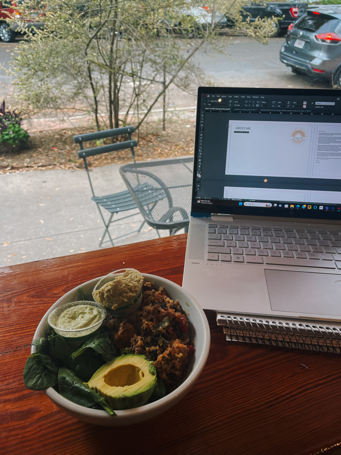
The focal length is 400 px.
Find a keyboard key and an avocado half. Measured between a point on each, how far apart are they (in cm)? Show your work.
Keyboard key: at (300, 262), depth ≈ 62.3 cm
Avocado half: at (125, 381), depth ≈ 40.5 cm
Difference in the image plane ≈ 26.9 cm
Depth difference = 62.3 - 40.5 = 21.8 cm
Total distance = sqrt(difference in the image plane^2 + depth difference^2) = sqrt(26.9^2 + 21.8^2) = 34.6 cm
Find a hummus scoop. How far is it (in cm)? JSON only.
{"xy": [120, 291], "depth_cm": 45.7}
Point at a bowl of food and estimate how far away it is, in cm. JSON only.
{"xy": [123, 356], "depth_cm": 42.0}
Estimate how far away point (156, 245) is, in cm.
72.8
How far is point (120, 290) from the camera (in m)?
0.457
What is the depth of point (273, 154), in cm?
69.9
